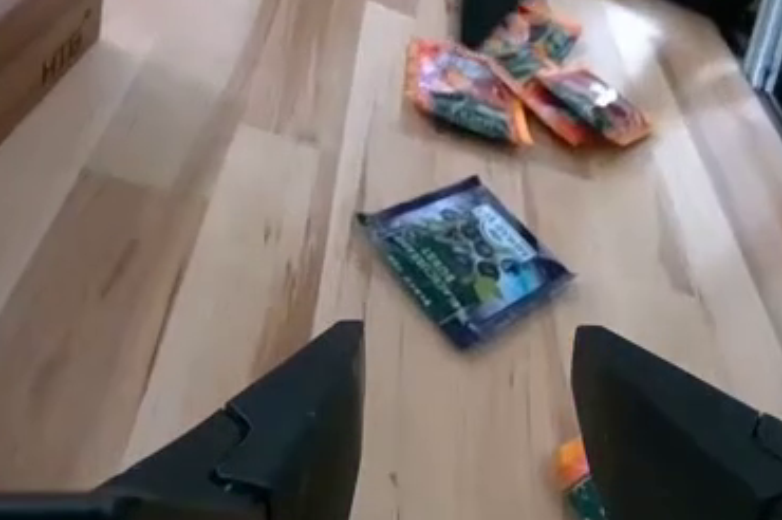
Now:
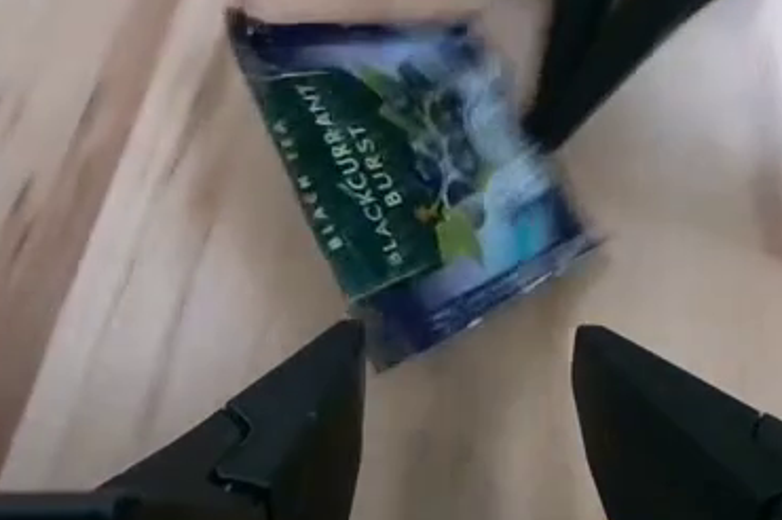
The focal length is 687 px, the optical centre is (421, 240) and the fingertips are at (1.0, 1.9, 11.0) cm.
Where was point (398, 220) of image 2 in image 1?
[454, 286]
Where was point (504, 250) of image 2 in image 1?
[514, 290]
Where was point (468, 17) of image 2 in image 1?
[473, 178]
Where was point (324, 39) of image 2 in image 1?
[403, 212]
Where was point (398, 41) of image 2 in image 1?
[439, 199]
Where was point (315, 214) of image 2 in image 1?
[415, 291]
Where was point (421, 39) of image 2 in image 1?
[451, 194]
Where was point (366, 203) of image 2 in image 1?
[437, 282]
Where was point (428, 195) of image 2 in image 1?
[467, 271]
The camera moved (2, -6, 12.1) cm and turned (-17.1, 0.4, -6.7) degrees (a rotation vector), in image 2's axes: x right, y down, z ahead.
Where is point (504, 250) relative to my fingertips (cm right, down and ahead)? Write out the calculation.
In image 1: (514, 290)
Lens distortion: small
With the camera's turn undone = (514, 290) rotated by (17.1, -0.4, 6.7) degrees = (517, 93)
Shift in y = 93 - 250 = -157 px
Pixels from centre = 93 - 240 = -147 px
Depth = (focal length * move down - pixels from centre * move ahead) / shift = (687 * (-6) - (-147) * 12.1) / (-157) = (-4122 - (-1778.7)) / (-157) = -2343.3 / (-157) = 14.9 cm
Right of the camera = (x - centre x) * depth / focal length = (504 - 421) * 14.9 / 687 = 1.8 cm
Down from the camera = (y - centre y) * depth / focal length = (250 - 240) * 14.9 / 687 = 0.2 cm
Offset = (right, down, depth) - fingertips = (1.8, 0.2, 14.9) - (1.0, 1.9, 11.0) = (0.8, -1.7, 3.9) cm
If I closed now, would that point be between the fingertips? no
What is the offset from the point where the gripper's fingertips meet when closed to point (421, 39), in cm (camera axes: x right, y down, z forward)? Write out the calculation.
In image 1: (451, 194)
Lens distortion: too large to triangulate
Estimated depth: about 15.6 cm
Right of the camera = (x - centre x) * depth / focal length = (421 - 421) * 15.6 / 687 = 0.0 cm
Down from the camera = (y - centre y) * depth / focal length = (39 - 240) * 15.6 / 687 = -4.6 cm
Offset = (right, down, depth) - fingertips = (0.0, -4.6, 15.6) - (1.0, 1.9, 11.0) = (-1.0, -6.5, 4.6) cm
If I closed now, would that point be between the fingertips? no
